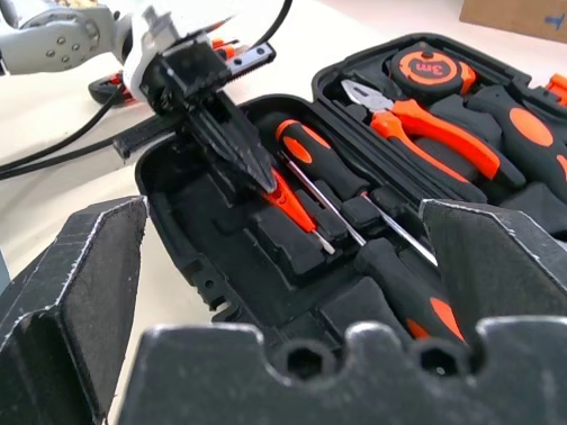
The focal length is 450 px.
### Along the viewing direction, how far away is the slim orange tester pen at (289, 206)?
roughly 10.7 inches

### Camera-to-point at (353, 48) range?
roughly 17.1 inches

### Estimate how far the point at (108, 215) lies from the slim orange tester pen at (289, 206) in the physical scene.
roughly 7.7 inches

